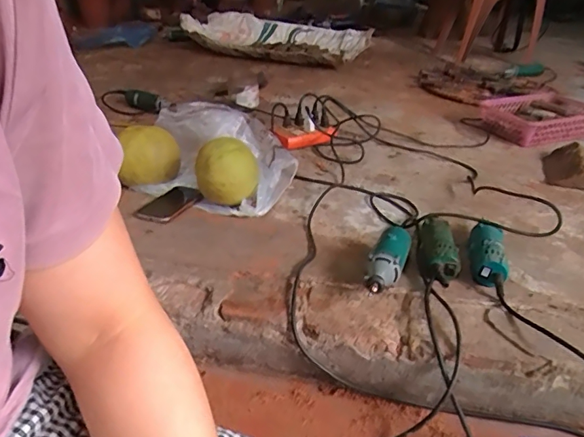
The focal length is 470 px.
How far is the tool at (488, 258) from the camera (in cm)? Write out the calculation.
Edges: (480, 223), (491, 287)
Physical span across the line of sight ≈ 11.0 cm
Span in pixels = sqrt((491 - 480)^2 + (287 - 223)^2) = 65 px
Distance from the camera = focal length * physical span / span in pixels = 470 * 11.0 / 65 = 79.5 cm
